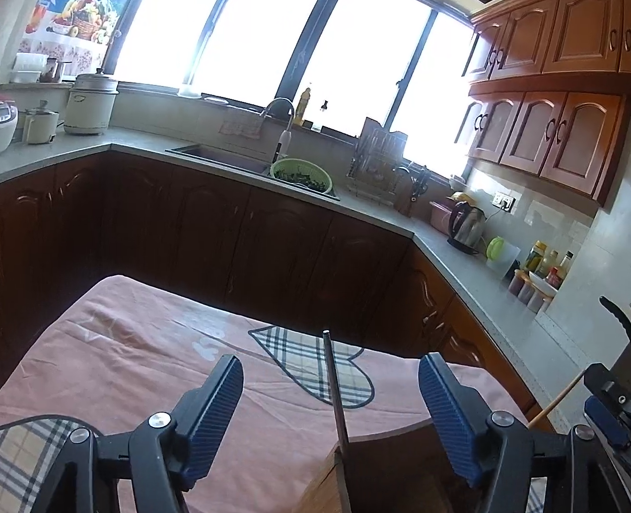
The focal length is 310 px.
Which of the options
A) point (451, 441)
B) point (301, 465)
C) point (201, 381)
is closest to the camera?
point (451, 441)

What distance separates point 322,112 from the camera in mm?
1627

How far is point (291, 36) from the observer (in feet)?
4.98

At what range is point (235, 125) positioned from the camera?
5.024ft

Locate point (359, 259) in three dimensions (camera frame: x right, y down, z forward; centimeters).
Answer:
(18.3, 1.1, 125.9)

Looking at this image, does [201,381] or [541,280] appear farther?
[541,280]

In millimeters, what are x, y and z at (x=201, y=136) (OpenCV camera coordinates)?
(-639, -678, 1542)

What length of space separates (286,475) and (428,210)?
163.8cm

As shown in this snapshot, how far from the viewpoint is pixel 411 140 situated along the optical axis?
1.77 metres

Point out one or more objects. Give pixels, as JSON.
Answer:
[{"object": "wooden holder", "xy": [366, 510]}, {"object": "dark utensil", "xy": [337, 406]}]

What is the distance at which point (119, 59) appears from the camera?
1446 mm

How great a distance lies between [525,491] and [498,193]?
6.093ft

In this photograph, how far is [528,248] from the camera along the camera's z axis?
1.18m

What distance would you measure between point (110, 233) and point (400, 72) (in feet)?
6.01

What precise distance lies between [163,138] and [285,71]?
802 mm

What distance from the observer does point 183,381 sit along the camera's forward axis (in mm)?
268

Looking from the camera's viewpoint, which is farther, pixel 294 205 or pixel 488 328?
pixel 294 205

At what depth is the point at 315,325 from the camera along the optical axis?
4.463 feet
